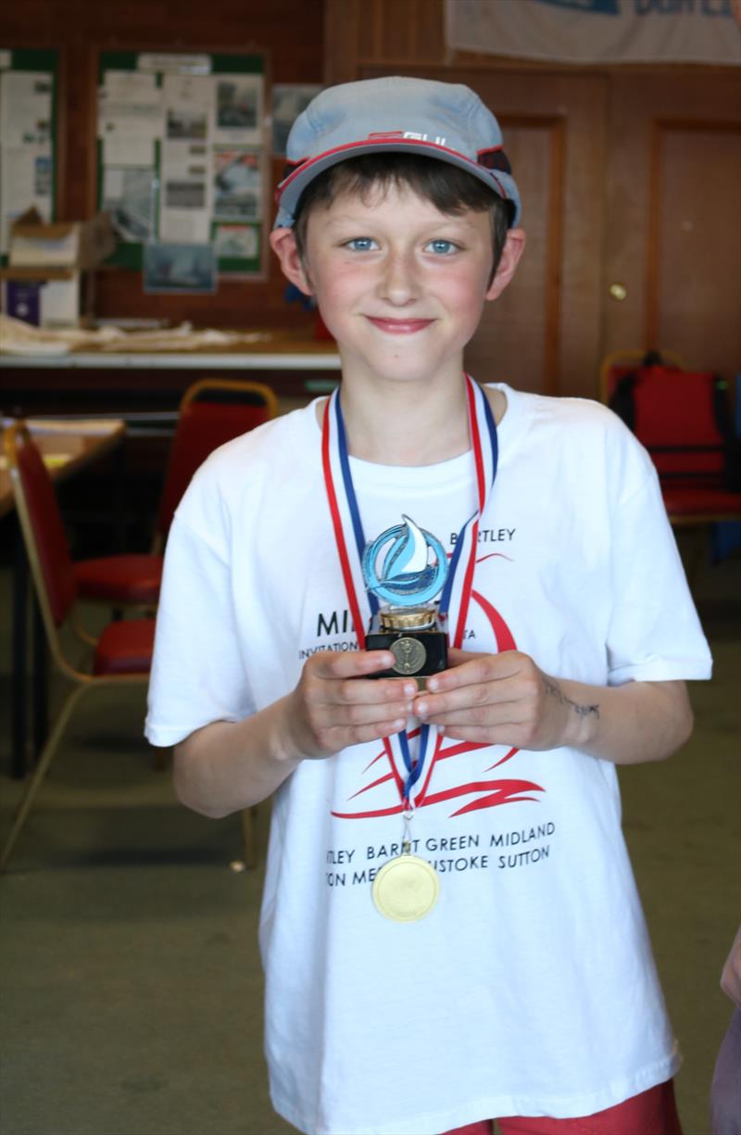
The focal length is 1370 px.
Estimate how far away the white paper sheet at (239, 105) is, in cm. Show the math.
Opposite edges: (239, 75), (239, 144)
Physical span ≈ 34.6 cm
Apparent span = 144 - 75 = 69 px
Depth = focal length × physical span / apparent span = 1370 × 34.6 / 69 = 687.0 cm
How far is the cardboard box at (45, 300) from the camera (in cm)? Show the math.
Opposite edges: (1, 305), (80, 300)
Physical span ≈ 35.1 cm
Apparent span = √((80 - 1)² + (305 - 300)²) = 79 px
Depth = focal length × physical span / apparent span = 1370 × 35.1 / 79 = 608.7 cm
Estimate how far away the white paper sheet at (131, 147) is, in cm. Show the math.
Opposite edges: (101, 147), (154, 152)
Physical span ≈ 27.0 cm
Apparent span = √((154 - 101)² + (152 - 147)²) = 53 px
Depth = focal length × physical span / apparent span = 1370 × 27.0 / 53 = 697.9 cm
